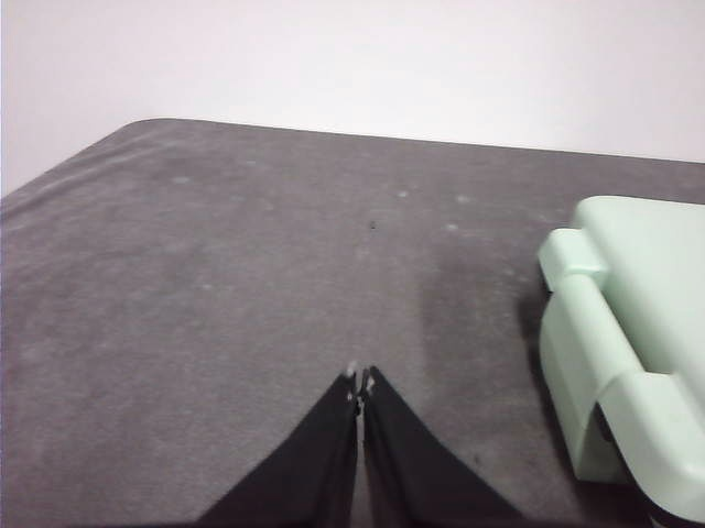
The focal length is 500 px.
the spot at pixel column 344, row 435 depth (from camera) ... 9.1 centimeters
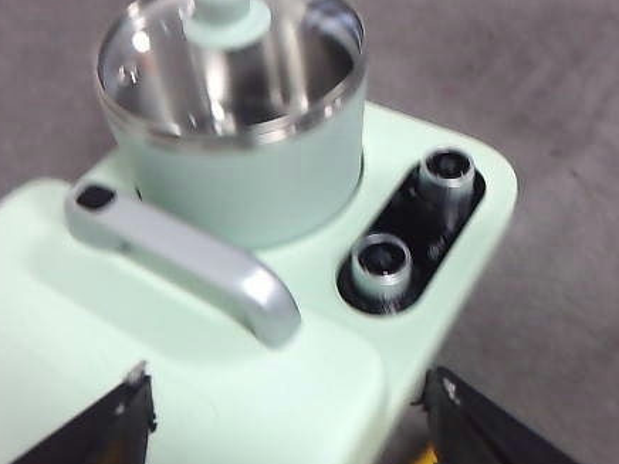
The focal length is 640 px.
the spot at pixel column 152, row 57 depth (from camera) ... 40.5 centimeters
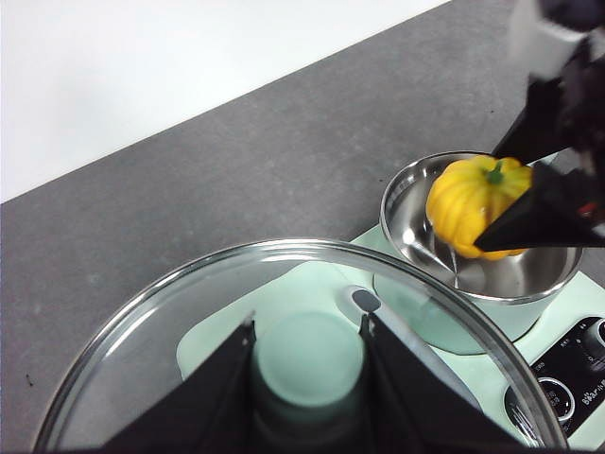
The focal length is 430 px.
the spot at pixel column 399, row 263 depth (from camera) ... 18.0 centimeters
